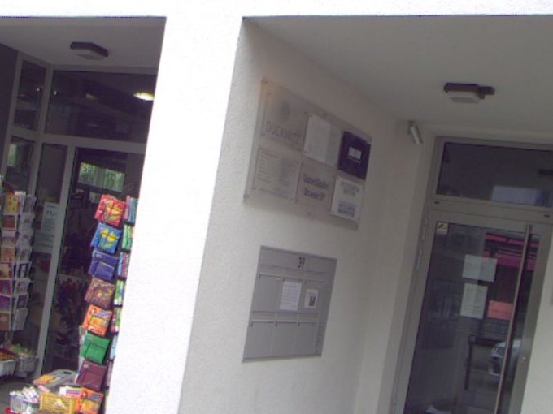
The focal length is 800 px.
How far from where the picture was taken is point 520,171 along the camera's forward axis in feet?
31.4

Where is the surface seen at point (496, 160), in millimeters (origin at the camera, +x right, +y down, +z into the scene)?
(2376, -472, 8986)

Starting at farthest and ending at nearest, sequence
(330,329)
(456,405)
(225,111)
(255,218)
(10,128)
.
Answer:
(456,405)
(10,128)
(330,329)
(255,218)
(225,111)

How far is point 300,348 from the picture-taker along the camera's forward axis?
637cm

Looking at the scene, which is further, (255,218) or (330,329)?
(330,329)

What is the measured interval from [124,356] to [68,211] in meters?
2.90

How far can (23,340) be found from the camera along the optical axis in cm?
807

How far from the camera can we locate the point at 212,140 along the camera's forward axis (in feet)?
16.9

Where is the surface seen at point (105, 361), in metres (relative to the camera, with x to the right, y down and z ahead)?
(-1.22, 1.06, 5.58)

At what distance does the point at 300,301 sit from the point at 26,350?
3.11m

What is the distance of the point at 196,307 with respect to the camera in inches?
200

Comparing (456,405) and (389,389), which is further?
(456,405)

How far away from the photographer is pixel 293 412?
21.1 feet

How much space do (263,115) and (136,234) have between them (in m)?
1.19

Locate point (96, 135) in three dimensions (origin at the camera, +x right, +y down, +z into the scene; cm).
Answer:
(-196, -74, 870)

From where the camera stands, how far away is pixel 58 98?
8130 mm

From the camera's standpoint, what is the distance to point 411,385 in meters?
7.79

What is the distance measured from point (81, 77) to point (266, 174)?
3.59 meters

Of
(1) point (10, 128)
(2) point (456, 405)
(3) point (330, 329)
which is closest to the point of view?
(3) point (330, 329)

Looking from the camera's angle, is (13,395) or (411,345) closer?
(13,395)

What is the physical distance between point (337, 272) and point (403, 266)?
3.70ft

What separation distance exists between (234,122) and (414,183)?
3.03 meters

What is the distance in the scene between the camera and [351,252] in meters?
7.07
